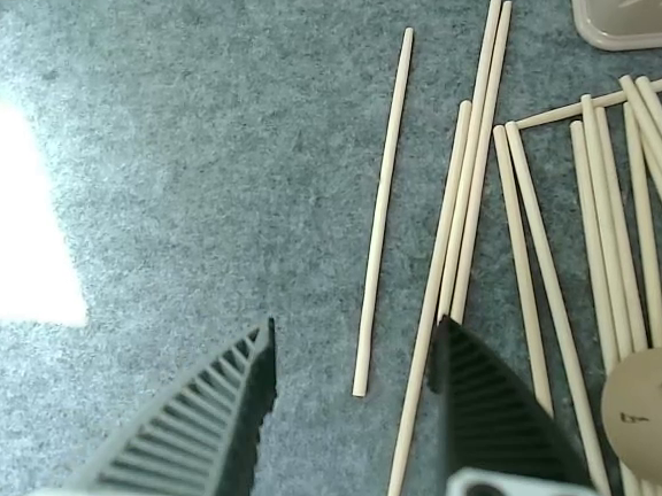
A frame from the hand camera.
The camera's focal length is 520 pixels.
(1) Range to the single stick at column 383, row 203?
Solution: 257 millimeters
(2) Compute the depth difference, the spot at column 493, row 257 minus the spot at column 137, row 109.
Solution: -52 millimeters
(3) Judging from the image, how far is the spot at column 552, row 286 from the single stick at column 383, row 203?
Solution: 85 millimeters
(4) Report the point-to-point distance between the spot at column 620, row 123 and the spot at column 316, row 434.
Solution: 205 millimeters
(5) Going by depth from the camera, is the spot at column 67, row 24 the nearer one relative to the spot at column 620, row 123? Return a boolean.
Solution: False
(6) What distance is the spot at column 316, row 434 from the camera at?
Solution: 234 millimeters
